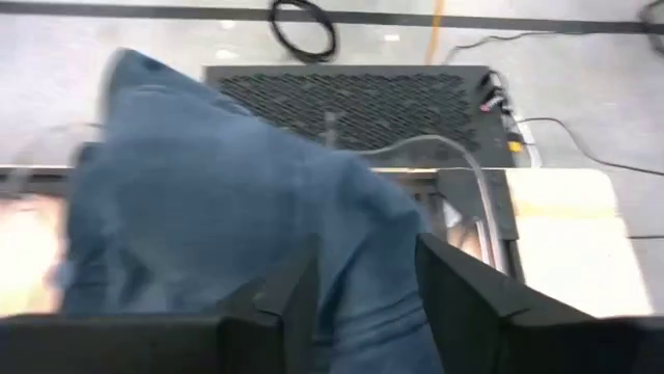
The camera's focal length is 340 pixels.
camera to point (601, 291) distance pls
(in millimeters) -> 254 millimeters.
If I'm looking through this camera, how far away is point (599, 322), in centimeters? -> 4.0 centimeters.
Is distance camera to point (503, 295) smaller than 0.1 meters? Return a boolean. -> True
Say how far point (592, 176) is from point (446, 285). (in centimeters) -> 29.3 centimeters.
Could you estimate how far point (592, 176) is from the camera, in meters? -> 0.292 meters.
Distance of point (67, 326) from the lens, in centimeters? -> 3.5 centimeters.
